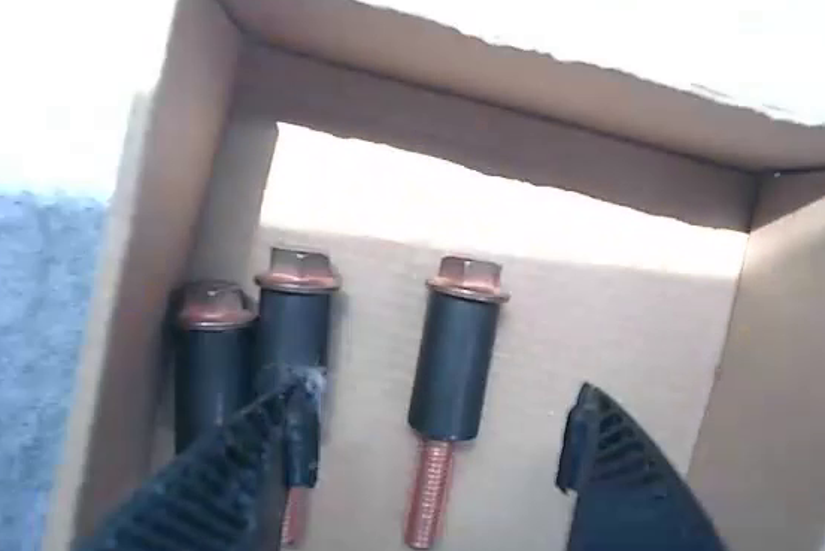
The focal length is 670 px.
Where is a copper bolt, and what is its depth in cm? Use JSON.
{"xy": [434, 468], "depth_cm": 17.0}
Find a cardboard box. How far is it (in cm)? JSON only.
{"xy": [670, 262], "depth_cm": 17.9}
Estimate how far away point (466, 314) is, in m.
0.159
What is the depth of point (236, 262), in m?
0.173
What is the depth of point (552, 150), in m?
0.174
